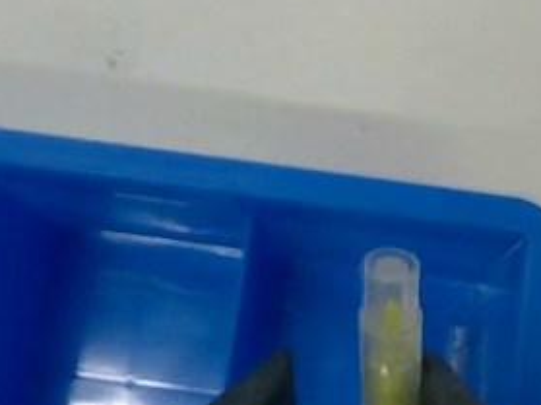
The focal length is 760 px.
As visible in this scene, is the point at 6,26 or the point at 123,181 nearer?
the point at 123,181

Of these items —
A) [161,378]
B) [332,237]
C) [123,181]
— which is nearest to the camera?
[123,181]

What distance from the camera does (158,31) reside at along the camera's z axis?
0.33 meters

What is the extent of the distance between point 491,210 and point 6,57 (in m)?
0.21

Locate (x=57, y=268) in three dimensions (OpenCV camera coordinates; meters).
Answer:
(-0.080, 0.026, 0.301)

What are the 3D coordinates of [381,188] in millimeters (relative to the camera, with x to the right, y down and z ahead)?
(32, -4, 218)

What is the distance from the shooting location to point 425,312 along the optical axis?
0.914 ft

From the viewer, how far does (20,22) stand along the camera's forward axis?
33.5 centimetres

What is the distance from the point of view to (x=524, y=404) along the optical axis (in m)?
0.20

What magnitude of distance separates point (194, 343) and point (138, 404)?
3.0 centimetres

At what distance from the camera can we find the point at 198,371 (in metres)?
0.28

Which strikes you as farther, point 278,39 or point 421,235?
point 278,39

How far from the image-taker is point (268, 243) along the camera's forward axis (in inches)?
10.50

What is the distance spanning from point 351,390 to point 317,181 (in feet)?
0.32

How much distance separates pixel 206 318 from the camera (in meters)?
0.29

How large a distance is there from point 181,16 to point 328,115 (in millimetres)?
75

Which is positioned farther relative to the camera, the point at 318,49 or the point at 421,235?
the point at 318,49

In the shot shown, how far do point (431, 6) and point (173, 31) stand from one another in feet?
0.35

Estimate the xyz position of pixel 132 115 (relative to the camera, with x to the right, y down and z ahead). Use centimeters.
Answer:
(-5.4, -3.4, 31.9)

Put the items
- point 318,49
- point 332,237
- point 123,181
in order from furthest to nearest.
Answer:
point 318,49 > point 332,237 > point 123,181

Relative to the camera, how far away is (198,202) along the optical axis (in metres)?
0.24

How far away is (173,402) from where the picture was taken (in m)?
0.28
